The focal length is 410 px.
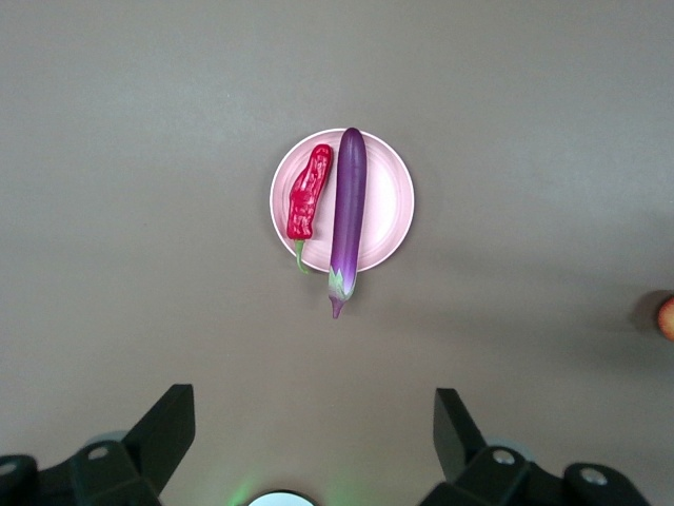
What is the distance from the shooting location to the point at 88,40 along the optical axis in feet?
1.830

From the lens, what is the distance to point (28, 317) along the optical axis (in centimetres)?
63.6

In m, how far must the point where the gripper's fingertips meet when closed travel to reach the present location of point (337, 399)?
0.502

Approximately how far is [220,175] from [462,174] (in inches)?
13.52

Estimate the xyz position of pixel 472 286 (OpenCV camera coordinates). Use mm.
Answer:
(194, 42, 599)

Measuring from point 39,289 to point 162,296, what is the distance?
19.6cm

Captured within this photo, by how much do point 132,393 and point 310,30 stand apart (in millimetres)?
613

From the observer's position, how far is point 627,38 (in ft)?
1.742

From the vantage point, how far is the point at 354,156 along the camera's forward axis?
1.718 feet

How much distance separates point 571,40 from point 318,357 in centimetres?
56.4

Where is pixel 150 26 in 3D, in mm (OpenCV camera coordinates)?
(-259, -314, 551)

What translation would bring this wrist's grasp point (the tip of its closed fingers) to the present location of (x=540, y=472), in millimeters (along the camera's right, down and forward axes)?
(64, -5, -57)

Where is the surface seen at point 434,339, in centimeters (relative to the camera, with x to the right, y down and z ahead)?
(14.2, 12.4, 61.6)

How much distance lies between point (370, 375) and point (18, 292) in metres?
0.562

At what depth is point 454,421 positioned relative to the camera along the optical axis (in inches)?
4.90

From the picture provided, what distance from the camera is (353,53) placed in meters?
0.548

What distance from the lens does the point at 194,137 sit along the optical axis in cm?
57.6

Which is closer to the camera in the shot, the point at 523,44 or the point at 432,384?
the point at 523,44

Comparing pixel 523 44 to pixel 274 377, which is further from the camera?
pixel 274 377

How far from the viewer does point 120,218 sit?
60.2 cm

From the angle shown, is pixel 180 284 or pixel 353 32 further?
pixel 180 284

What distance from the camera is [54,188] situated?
597 millimetres

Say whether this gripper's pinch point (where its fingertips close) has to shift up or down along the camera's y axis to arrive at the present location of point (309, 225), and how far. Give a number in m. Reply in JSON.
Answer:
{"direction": "up", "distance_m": 0.107}

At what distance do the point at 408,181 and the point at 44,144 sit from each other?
52.4 centimetres

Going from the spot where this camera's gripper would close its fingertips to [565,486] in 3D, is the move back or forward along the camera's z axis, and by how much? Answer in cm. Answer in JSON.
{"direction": "back", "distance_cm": 6.6}
